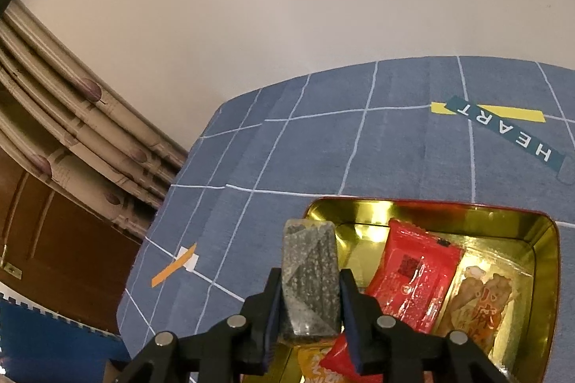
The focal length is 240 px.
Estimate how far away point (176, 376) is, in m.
0.055
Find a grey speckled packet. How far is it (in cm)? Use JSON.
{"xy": [309, 247], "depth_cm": 11.7}
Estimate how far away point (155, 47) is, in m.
0.403
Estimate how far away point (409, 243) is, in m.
0.147
